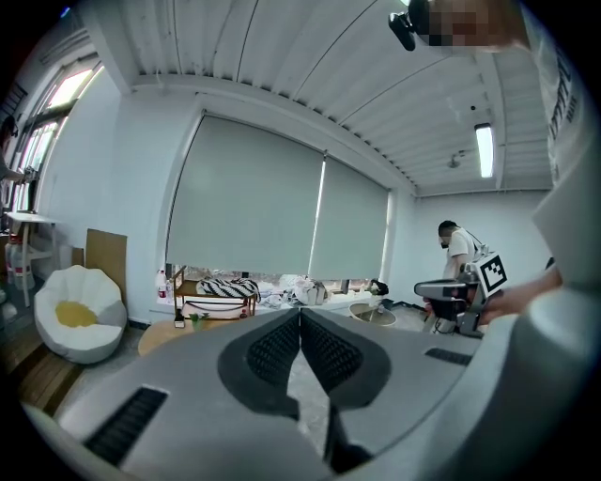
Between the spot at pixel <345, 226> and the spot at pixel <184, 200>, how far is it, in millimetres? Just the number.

2133

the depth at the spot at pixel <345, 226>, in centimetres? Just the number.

214.7

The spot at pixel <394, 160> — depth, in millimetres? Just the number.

2097

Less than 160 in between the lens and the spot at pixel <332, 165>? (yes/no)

Yes

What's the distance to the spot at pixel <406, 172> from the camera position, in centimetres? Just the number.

233.7

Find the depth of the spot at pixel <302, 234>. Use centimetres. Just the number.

183.8

